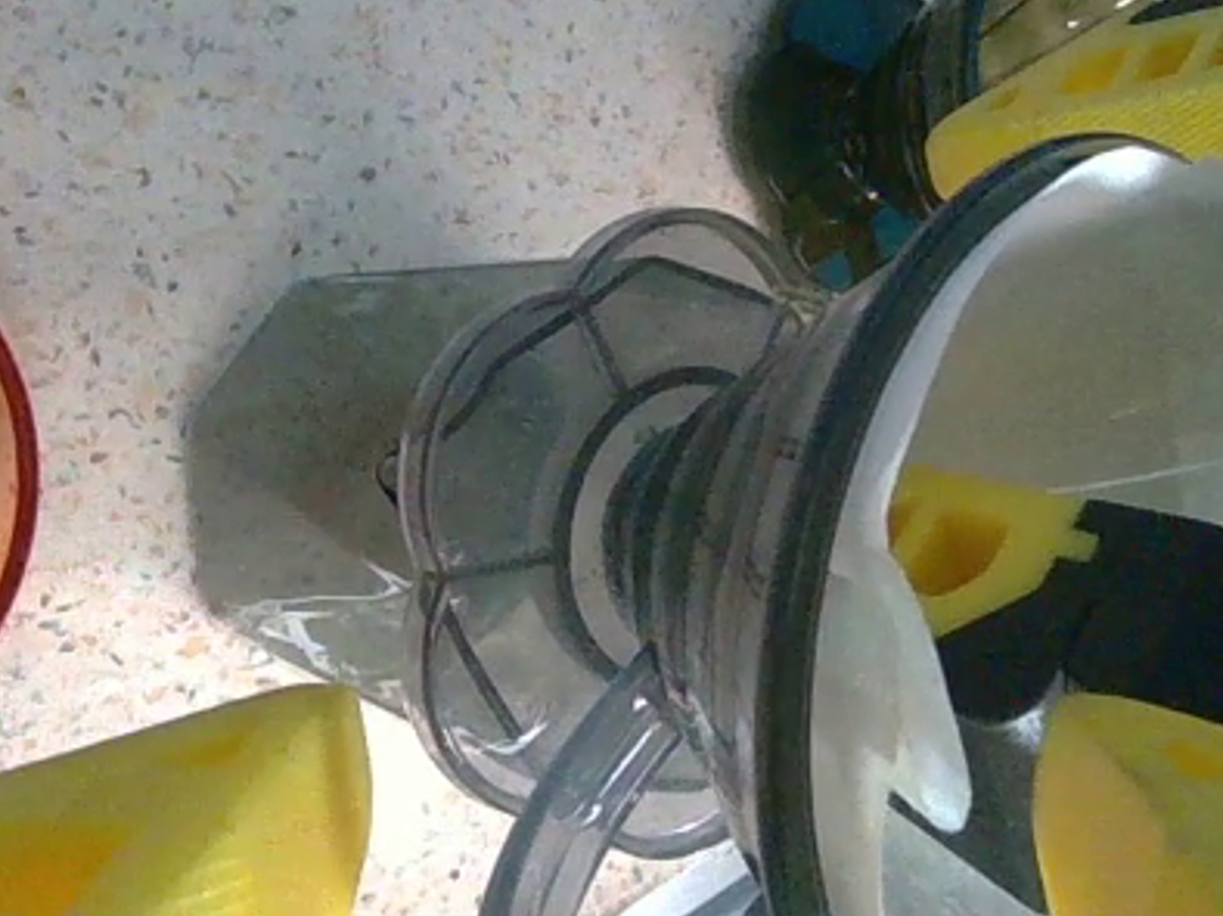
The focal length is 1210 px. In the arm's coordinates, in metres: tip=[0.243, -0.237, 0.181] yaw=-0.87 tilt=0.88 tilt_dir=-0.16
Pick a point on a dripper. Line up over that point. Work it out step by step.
Dripper: at (591, 501)
Where the gripper would land: (81, 536)
Error right in the image: about 0.039 m
Error up in the image: about 0.012 m
Image right, in the arm's axes = (cos(yaw), sin(yaw)) = (cos(-0.87), sin(-0.87)) = (0.645, -0.764)
Image up, in the arm's axes = (-sin(yaw), cos(yaw)) = (0.764, 0.645)
Move = error right * image right + error up * image up = 0.039 * (0.645, -0.764) + 0.012 * (0.764, 0.645) = (0.034, -0.022) m
Target = tip + move = (0.243, -0.237) + (0.034, -0.022) = (0.277, -0.259) m
Length of the move = sqrt(0.034^2 + (-0.022)^2) = 0.040 m
Lined up before moving (within 0.02 m)? 0.040 >= 0.02, so no
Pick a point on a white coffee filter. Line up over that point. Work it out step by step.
White coffee filter: at (1150, 346)
Where the gripper would land: (81, 536)
Error right in the image: about 0.074 m
Error up in the image: about 0.033 m
Image right, in the arm's axes = (cos(yaw), sin(yaw)) = (cos(-0.87), sin(-0.87)) = (0.645, -0.764)
Image up, in the arm's axes = (-sin(yaw), cos(yaw)) = (0.764, 0.645)
Move = error right * image right + error up * image up = 0.074 * (0.645, -0.764) + 0.033 * (0.764, 0.645) = (0.073, -0.035) m
Target = tip + move = (0.243, -0.237) + (0.073, -0.035) = (0.316, -0.272) m
Length of the move = sqrt(0.073^2 + (-0.035)^2) = 0.081 m
Lined up before moving (within 0.02 m)? 0.081 >= 0.02, so no
